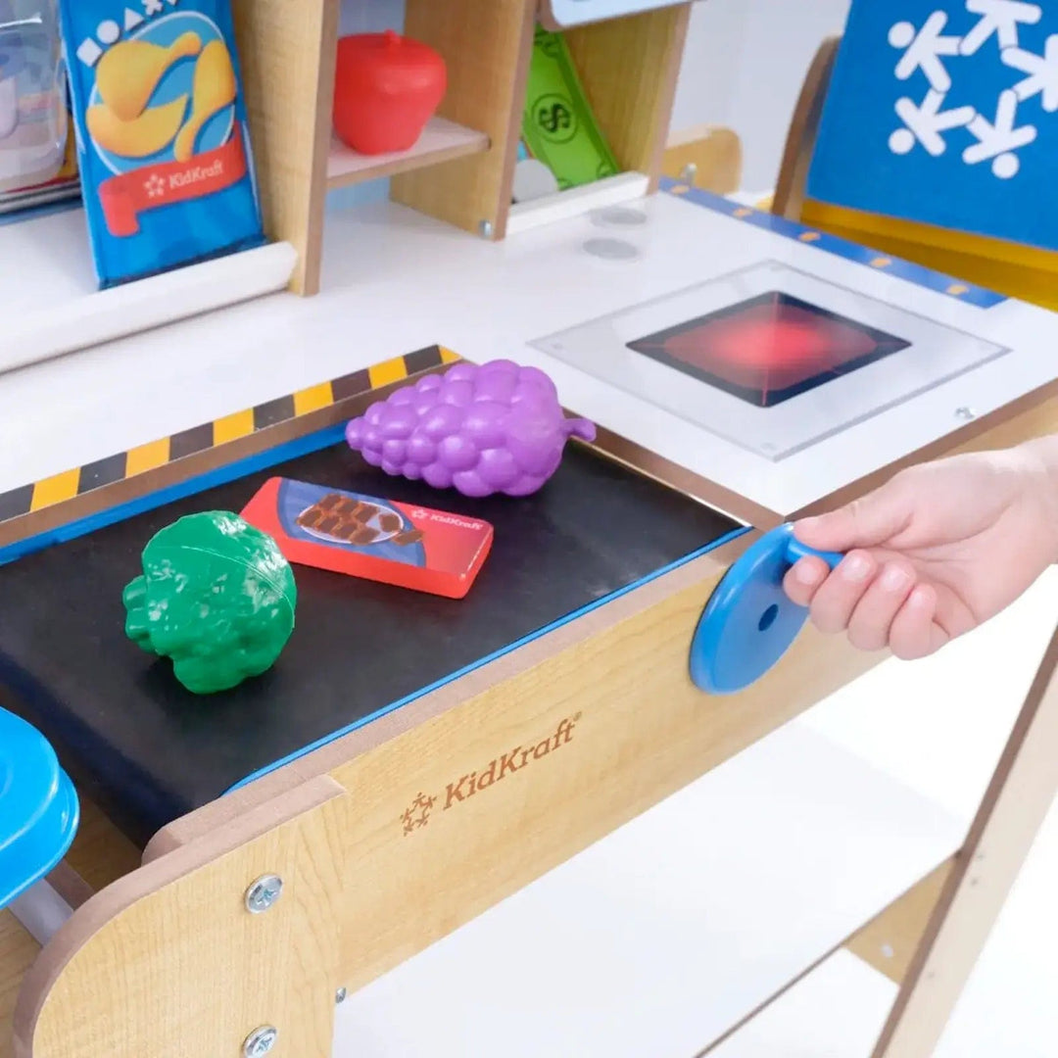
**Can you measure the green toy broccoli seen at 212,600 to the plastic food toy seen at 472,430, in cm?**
16.6 cm

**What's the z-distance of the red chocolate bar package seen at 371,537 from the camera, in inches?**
32.6 in

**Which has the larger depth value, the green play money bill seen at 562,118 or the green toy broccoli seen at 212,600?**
The green play money bill

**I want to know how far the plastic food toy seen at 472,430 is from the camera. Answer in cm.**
86.6 cm

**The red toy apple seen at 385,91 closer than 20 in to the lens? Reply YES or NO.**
NO

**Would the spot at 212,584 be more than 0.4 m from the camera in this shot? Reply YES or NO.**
YES

